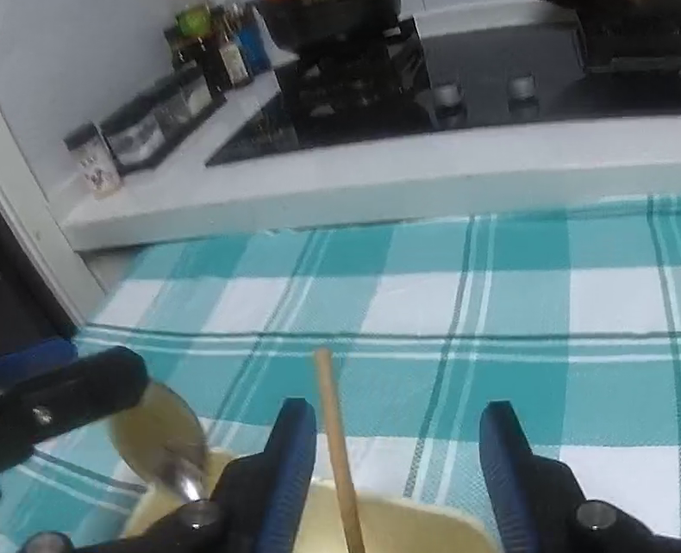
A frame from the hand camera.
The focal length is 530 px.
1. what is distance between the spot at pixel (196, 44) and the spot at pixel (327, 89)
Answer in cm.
39.3
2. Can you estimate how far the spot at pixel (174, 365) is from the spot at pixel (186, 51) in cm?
70.0
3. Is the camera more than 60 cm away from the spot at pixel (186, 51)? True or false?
true
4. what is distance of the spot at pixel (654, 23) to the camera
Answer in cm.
52.0
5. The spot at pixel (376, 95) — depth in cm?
69.3
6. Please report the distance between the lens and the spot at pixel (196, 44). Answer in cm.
93.7
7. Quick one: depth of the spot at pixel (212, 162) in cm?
68.9
